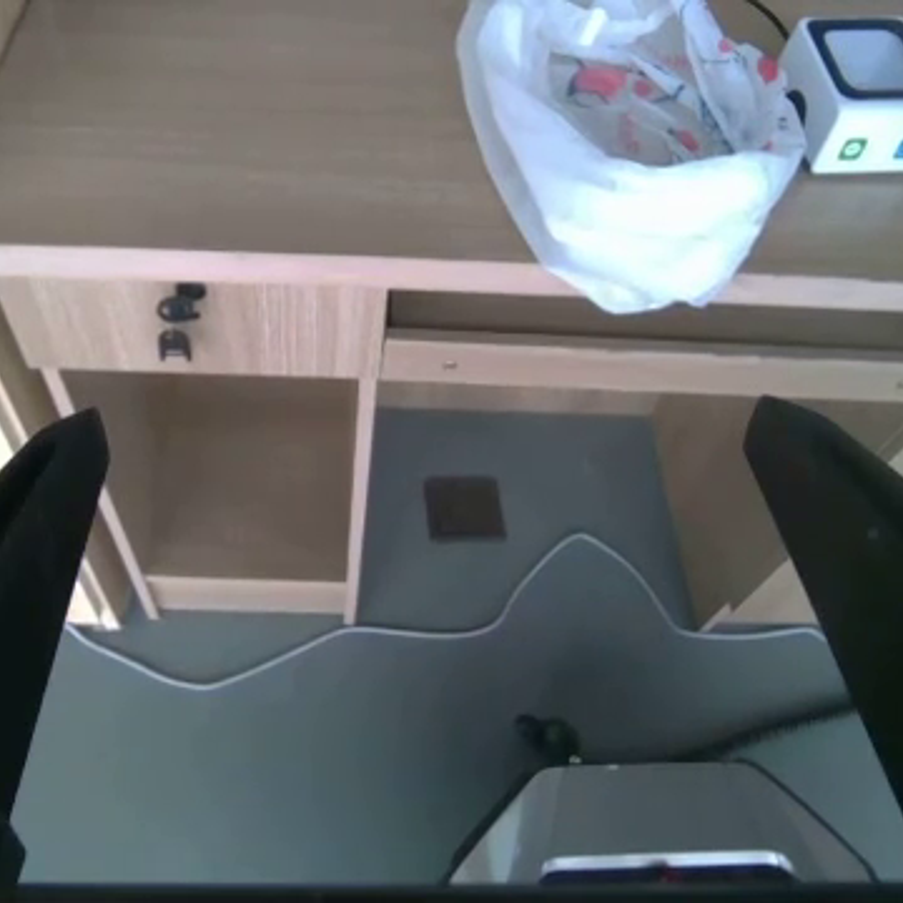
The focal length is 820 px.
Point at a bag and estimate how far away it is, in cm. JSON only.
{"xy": [638, 129], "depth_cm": 66.6}
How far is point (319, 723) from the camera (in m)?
1.09
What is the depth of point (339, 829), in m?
1.02
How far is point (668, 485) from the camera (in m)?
1.28
